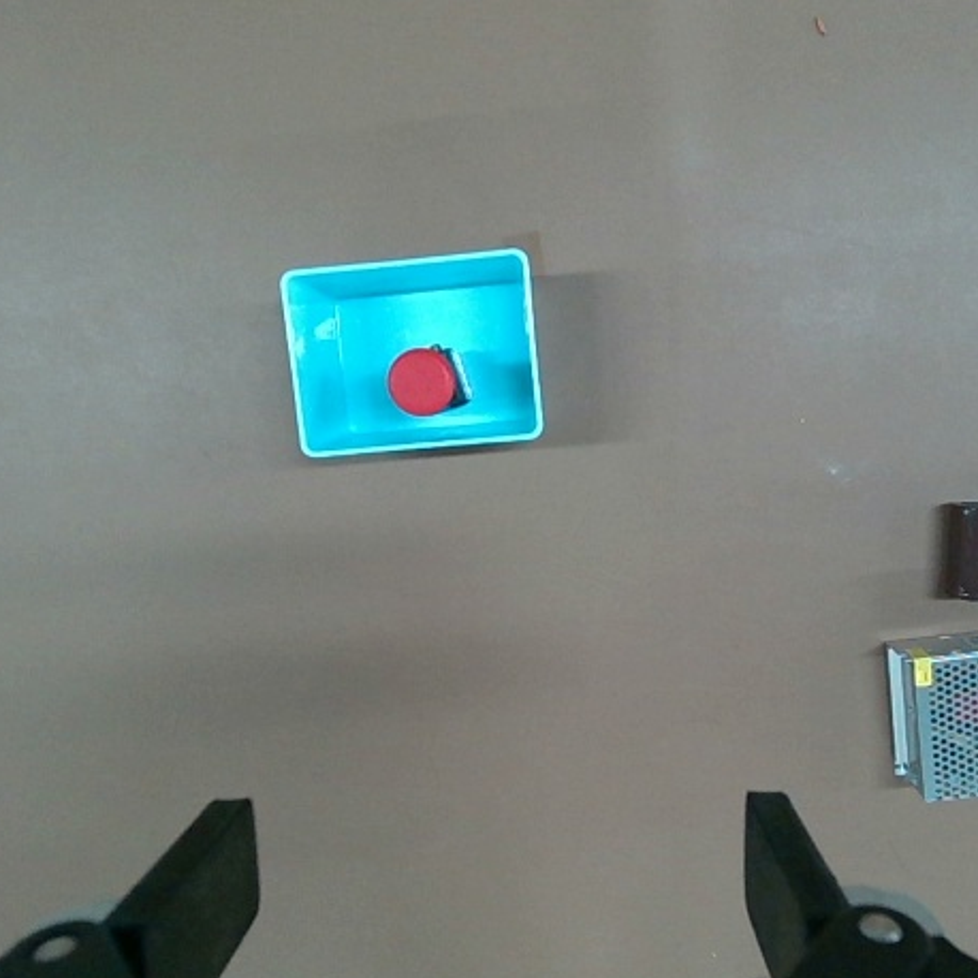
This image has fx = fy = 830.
How far left/right must the TCP travel to sit in line with the button? Reply in plain English.
6.8 cm to the left.
Where does the box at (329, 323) sit laterally compared with the fingertips? Reply in plain English.
Maybe 13.7 cm to the left.
Looking through the gripper camera, what's the vertical distance between the gripper's aim line and the box? Reply in plain English.
I'd say 14.5 cm up.
From the gripper's perspective, how far above or below its aim is the button? Reply in plain English.
Moving 10.5 cm up aligns it.
